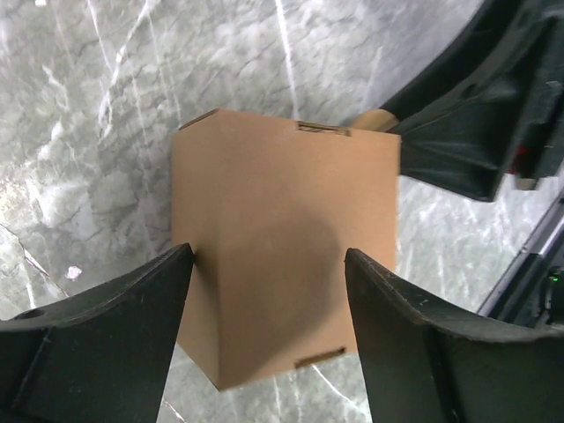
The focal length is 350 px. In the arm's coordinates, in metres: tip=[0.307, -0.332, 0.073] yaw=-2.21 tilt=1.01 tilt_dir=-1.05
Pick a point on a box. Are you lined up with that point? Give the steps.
Box: at (275, 194)
Where the gripper would land if lowered vertically: (267, 254)
Error right in the image ≈ -0.002 m
Error up in the image ≈ 0.026 m
Image right, in the arm's axes = (cos(yaw), sin(yaw)) = (cos(-2.21), sin(-2.21)) = (-0.597, -0.803)
Image up, in the arm's axes = (-sin(yaw), cos(yaw)) = (0.803, -0.597)
Move = error right · image right + error up · image up = -0.002 · (-0.597, -0.803) + 0.026 · (0.803, -0.597) = (0.022, -0.014) m
New position = tip + move = (0.307, -0.332) + (0.022, -0.014) = (0.329, -0.346) m
Distance to move = √(0.022² + (-0.014)²) = 0.026 m
Lined up (within 0.02 m)? 0.026 ≥ 0.02, so no
